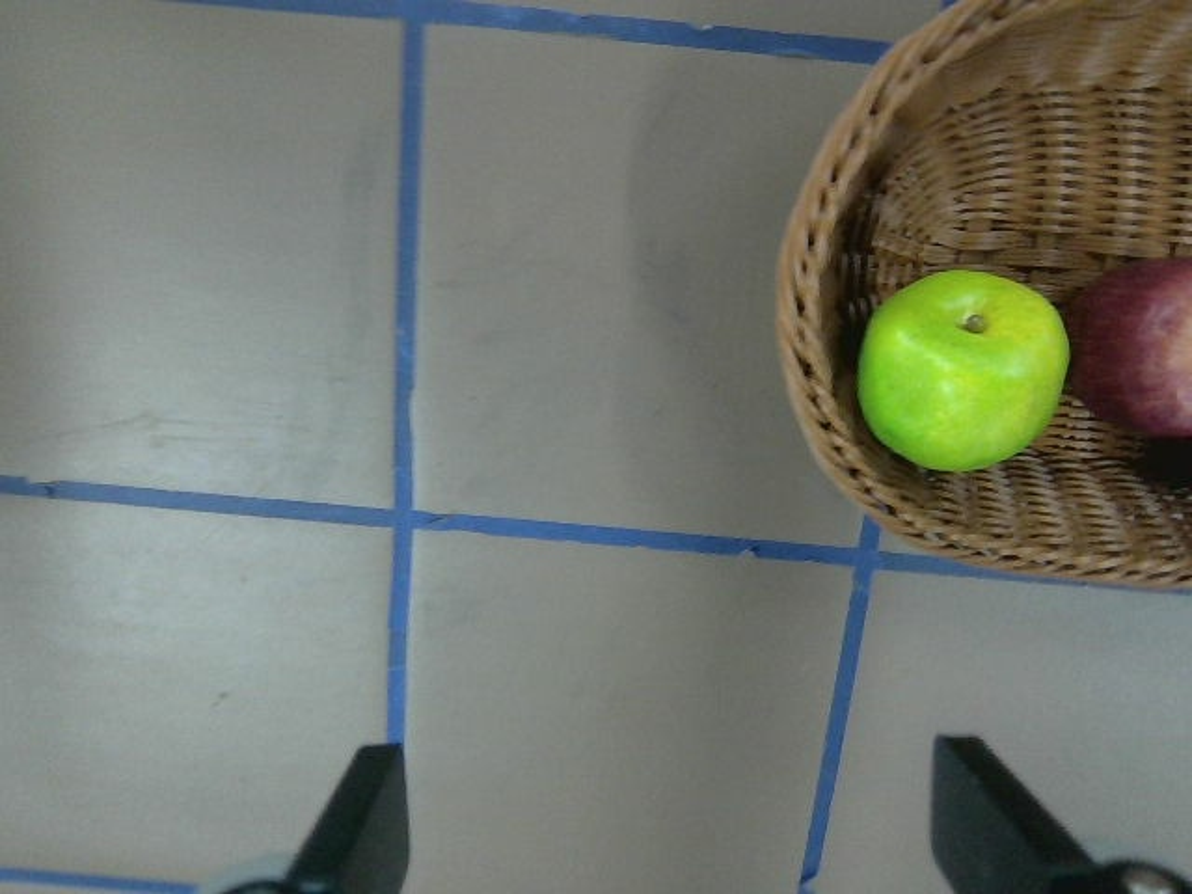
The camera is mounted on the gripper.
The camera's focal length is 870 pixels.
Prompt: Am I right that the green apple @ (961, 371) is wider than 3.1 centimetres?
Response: Yep

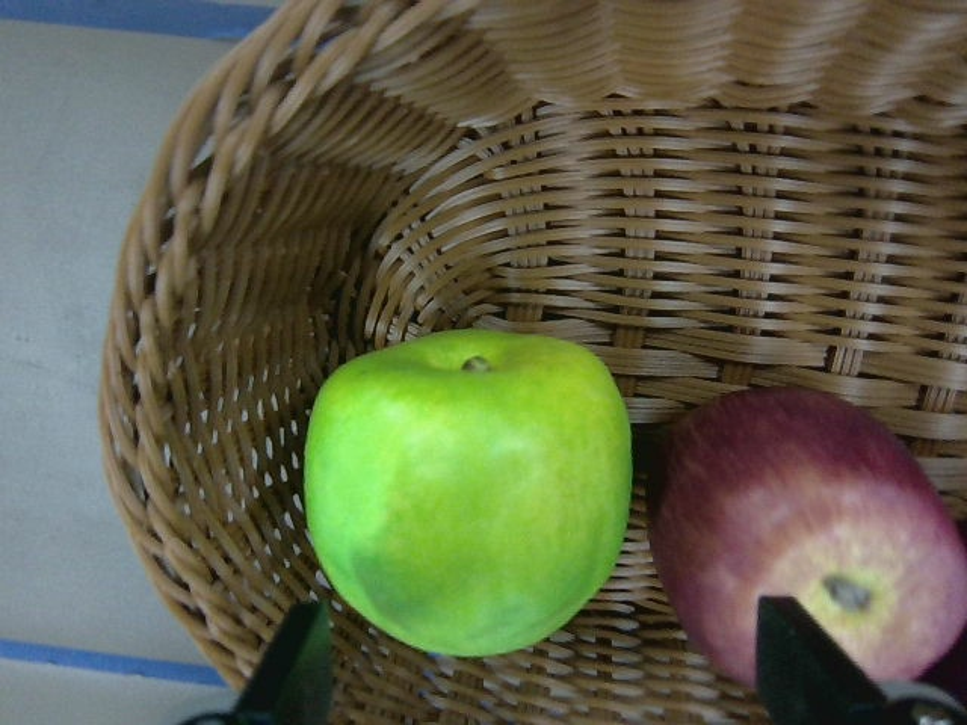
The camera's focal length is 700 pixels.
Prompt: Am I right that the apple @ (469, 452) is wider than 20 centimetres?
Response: Nope

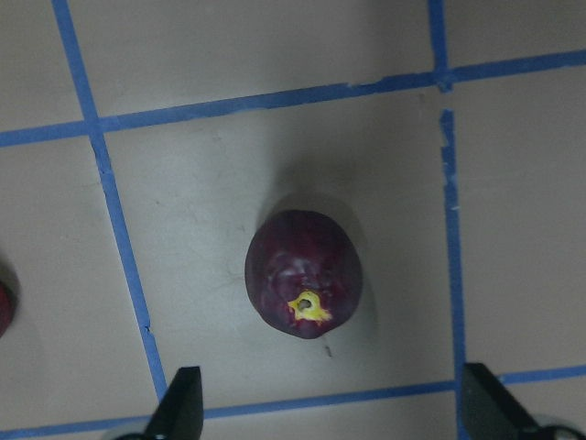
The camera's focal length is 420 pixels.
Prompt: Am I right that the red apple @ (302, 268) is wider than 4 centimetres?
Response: Yep

